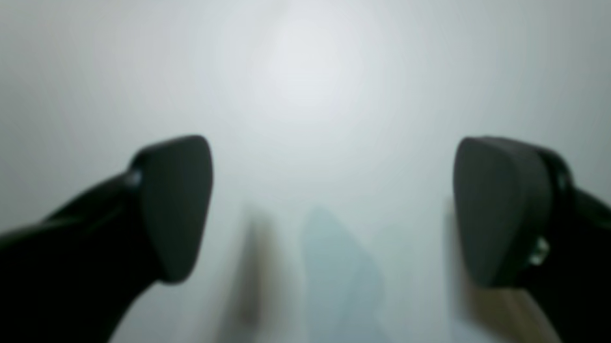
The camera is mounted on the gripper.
distance the spot at (318, 54) and the spot at (294, 157)
In cm, please. A rough figure will do.
Answer: 5cm
distance the spot at (305, 90) and the spot at (524, 199)
In cm, please. A rough figure will do.
Answer: 12cm
distance the spot at (166, 204) and the spot at (359, 203)
In cm, please. A rough figure will do.
Answer: 9cm
distance camera the spot at (359, 203)
In cm, please. A rough figure will do.
Answer: 15cm
